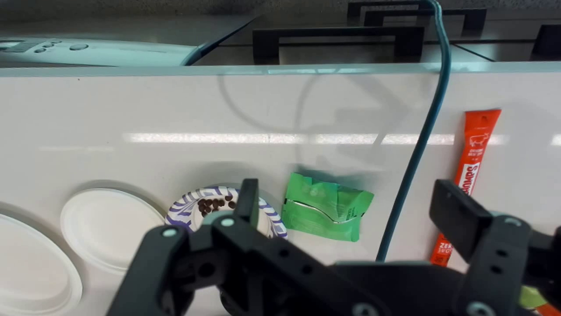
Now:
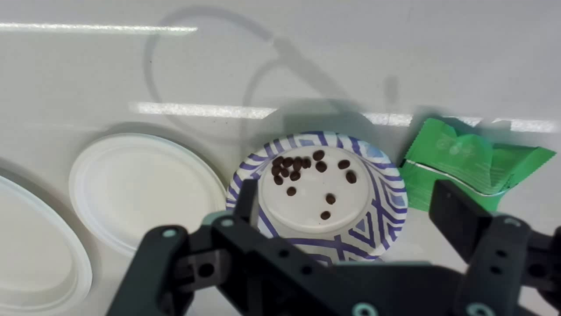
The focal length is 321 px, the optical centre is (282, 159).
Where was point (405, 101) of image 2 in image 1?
[279, 160]
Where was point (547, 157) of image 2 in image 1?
[371, 196]
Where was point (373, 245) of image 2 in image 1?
hidden
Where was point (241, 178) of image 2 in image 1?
[171, 217]
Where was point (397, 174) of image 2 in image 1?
[272, 211]
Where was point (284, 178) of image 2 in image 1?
[209, 213]
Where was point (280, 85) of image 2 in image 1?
[195, 154]
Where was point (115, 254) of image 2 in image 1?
[99, 271]
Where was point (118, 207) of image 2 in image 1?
[96, 237]
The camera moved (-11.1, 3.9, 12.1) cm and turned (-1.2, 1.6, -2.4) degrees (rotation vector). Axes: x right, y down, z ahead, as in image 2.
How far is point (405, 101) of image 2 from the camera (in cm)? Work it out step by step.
Same point in image 1: (279, 160)
Lens distortion: small
With the camera's turn undone = (279, 160) rotated by (1.2, -1.6, 2.4) degrees = (270, 153)
Disparity in x = 270 - 405 = -135 px
Pixels from centre = 270 - 282 = -12 px
Depth = (focal length × move right - pixels from centre × move ahead) / disparity = (321 × (-11.1) - (-12) × 12.1) / (-135) = (-3563.1 - (-145.2)) / (-135) = -3417.9 / (-135) = 25.3 cm
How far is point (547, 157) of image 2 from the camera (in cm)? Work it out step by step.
Same point in image 1: (371, 196)
Lens distortion: small
With the camera's turn undone = (371, 196) rotated by (1.2, -1.6, 2.4) degrees = (360, 192)
Disparity in x = 360 - 547 = -187 px
Pixels from centre = 360 - 282 = 78 px
Depth = (focal length × move right - pixels from centre × move ahead) / disparity = (321 × (-11.1) - 78 × 12.1) / (-187) = (-3563.1 - 943.8) / (-187) = -4506.9 / (-187) = 24.1 cm
